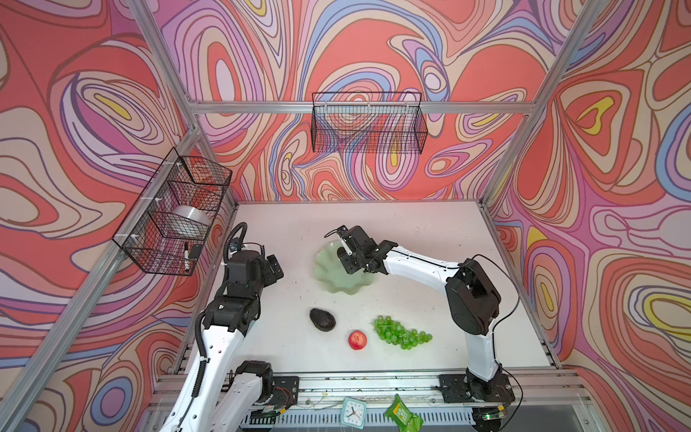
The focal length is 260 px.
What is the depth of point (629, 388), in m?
0.64
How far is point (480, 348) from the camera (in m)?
0.58
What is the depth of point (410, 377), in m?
0.79
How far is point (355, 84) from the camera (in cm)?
89.6
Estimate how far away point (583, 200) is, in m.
0.75
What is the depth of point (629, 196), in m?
0.63
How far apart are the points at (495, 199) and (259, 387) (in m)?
1.18
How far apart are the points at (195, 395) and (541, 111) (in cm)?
124.0
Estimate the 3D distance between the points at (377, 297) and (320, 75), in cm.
77.8
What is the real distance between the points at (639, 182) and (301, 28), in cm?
95.7
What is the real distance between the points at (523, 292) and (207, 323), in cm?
106.5
